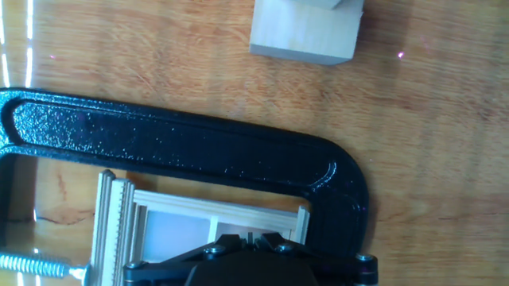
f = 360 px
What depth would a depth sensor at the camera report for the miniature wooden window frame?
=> Roughly 25.1 centimeters
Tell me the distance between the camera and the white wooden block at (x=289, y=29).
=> Roughly 19.8 centimeters
